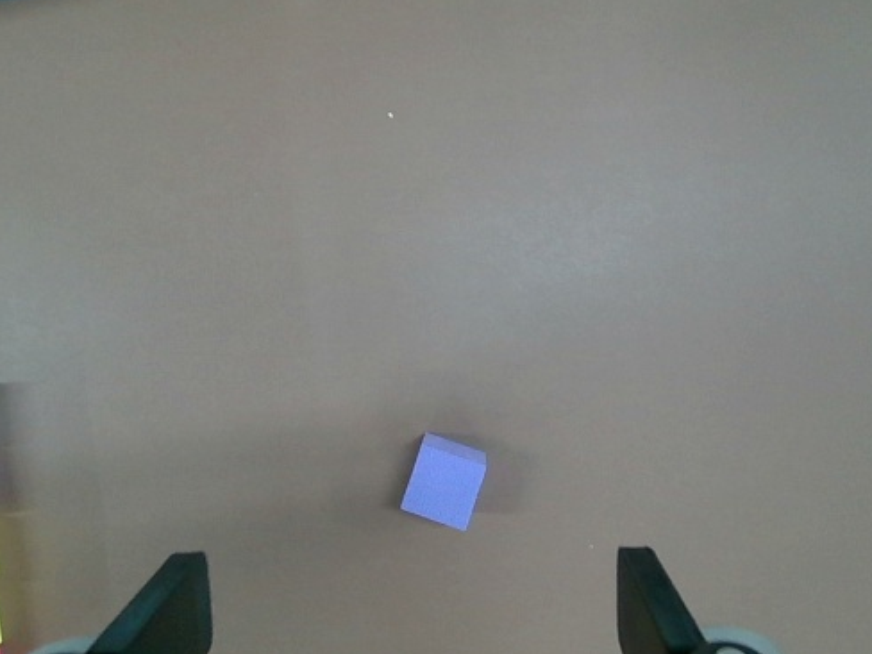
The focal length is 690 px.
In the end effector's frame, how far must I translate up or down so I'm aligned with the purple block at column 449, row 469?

down 127 mm

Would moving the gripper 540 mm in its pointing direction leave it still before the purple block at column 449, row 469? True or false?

false

